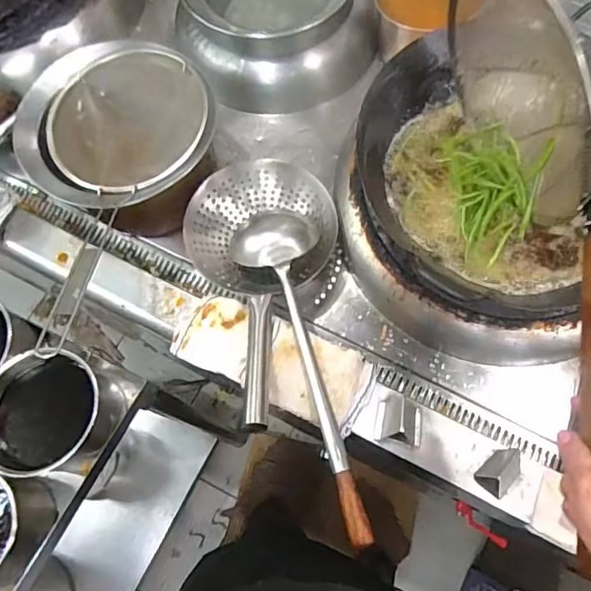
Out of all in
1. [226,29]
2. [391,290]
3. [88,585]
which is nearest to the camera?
[391,290]

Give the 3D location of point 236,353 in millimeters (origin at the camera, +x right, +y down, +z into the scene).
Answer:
(-83, 82, 742)

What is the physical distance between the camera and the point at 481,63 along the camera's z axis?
2.071 feet

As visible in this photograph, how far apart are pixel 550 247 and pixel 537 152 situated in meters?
0.125

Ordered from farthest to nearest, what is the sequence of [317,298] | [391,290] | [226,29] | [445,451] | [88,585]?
[88,585]
[226,29]
[317,298]
[391,290]
[445,451]

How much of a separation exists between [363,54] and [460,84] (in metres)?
0.356

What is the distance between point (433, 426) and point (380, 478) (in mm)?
726

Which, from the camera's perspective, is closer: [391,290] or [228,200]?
[391,290]

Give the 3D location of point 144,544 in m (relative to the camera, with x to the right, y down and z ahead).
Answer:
(-0.328, 0.547, 1.165)

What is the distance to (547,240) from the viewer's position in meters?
0.651

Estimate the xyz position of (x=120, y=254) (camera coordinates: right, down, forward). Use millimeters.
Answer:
(-290, -69, 890)

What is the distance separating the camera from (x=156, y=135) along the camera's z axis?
2.561ft

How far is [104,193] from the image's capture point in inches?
29.56

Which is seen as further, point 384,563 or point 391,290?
point 384,563

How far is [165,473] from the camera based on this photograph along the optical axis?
1.224 meters

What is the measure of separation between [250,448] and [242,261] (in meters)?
0.808

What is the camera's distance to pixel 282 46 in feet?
3.124

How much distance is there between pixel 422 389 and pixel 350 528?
246 millimetres

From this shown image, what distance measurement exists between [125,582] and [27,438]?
62.5 centimetres

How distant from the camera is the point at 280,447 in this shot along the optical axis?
4.710 ft

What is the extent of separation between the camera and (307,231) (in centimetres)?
78.6

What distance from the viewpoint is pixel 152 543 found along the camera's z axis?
1.164 m

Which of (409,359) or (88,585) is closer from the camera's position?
(409,359)
